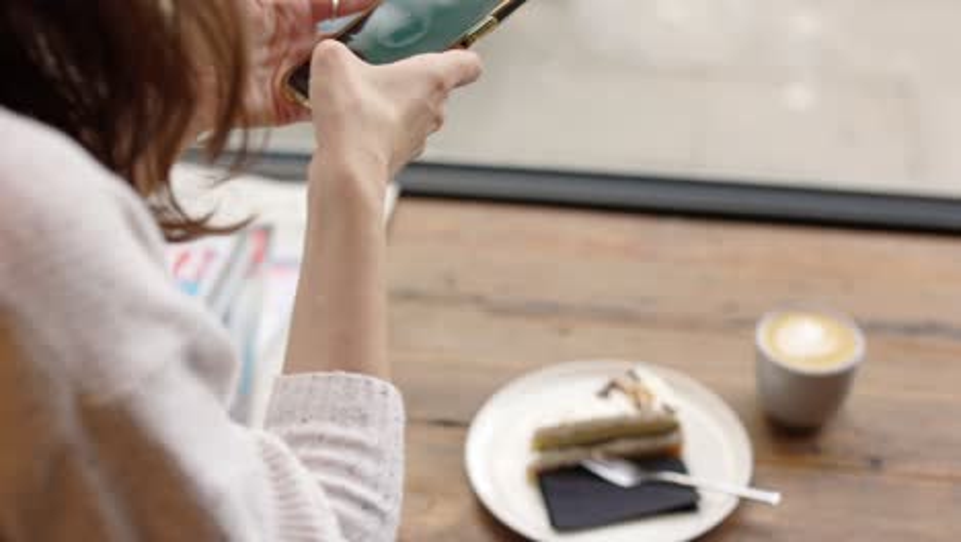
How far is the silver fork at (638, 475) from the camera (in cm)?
94.4
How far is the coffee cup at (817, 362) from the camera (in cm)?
97.6
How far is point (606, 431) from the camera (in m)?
0.958
